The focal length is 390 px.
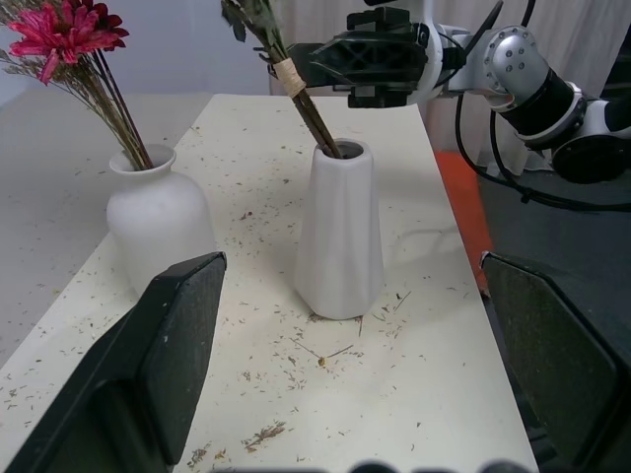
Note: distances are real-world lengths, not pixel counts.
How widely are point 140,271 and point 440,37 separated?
0.275m

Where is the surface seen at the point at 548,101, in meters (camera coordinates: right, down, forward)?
(0.205, -0.121, 0.339)

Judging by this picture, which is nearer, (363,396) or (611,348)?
(611,348)

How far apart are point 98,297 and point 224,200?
17.3 cm

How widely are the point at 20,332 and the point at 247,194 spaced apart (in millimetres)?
256

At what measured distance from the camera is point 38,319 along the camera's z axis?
32.6 centimetres

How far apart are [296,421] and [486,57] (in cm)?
31.7

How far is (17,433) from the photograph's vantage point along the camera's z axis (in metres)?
0.253

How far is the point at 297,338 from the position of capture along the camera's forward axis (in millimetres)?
308

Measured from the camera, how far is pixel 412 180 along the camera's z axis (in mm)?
499

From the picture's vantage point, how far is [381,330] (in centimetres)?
31.4

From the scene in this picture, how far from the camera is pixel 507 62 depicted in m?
0.318

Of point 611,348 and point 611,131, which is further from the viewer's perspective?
point 611,131

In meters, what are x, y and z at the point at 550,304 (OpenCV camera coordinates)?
(0.045, 0.013, 0.074)

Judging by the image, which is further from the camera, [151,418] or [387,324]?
[387,324]

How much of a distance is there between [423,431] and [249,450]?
112 millimetres

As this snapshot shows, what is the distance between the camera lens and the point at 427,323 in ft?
1.051

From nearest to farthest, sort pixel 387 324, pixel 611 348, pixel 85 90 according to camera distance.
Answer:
pixel 611 348 < pixel 85 90 < pixel 387 324

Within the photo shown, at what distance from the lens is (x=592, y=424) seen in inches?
2.52

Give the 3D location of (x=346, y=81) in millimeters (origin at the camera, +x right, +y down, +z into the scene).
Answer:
(19, -98, 241)

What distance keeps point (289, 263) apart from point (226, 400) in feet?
0.466

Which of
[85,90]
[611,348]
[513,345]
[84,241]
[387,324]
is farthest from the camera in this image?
[84,241]

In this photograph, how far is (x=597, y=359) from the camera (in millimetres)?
62
